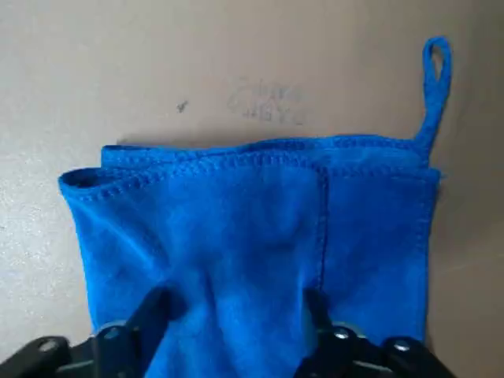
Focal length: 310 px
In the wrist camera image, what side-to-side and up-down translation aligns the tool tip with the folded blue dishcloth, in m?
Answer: Lining up the fingers on the folded blue dishcloth means moving them 0.009 meters right and 0.043 meters up.
